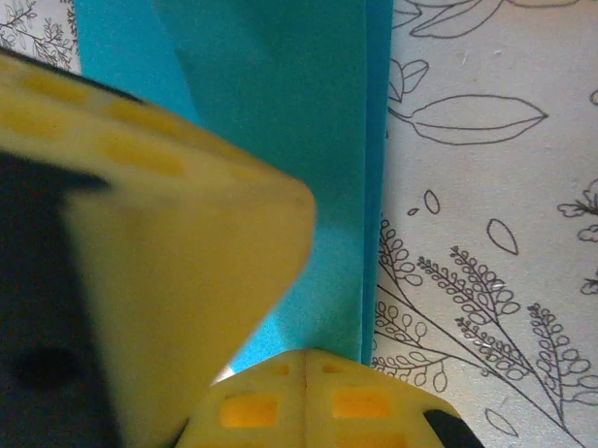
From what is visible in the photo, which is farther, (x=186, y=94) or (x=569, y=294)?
(x=186, y=94)

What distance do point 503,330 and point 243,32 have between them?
76 millimetres

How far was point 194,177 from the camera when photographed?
0.140 ft

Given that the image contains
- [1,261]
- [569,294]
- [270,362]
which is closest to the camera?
[1,261]

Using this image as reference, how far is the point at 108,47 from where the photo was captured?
0.105 meters

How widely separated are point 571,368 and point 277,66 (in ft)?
0.248

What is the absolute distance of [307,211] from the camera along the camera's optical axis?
0.061 m

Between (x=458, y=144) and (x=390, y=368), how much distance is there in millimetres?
49

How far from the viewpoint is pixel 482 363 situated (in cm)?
7.1

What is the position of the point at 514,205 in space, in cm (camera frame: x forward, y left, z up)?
(6.3, -3.6, 0.3)

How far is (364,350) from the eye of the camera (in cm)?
8.3

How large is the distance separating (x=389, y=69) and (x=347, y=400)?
0.202ft

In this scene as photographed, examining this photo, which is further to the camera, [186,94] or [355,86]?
[186,94]

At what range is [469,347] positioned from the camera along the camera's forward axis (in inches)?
2.84

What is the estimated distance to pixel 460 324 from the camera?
0.236 ft

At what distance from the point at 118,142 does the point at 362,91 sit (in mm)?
43

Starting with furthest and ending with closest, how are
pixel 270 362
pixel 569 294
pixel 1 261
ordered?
pixel 270 362 > pixel 569 294 > pixel 1 261

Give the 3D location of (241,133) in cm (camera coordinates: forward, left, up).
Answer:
(8.3, 1.3, 2.0)

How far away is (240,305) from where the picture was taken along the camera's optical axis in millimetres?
51

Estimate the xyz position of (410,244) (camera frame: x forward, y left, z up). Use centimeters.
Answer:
(7.4, -2.2, -0.4)

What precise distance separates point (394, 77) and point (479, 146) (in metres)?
0.019

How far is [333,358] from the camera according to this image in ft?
0.275

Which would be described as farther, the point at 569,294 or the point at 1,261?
the point at 569,294
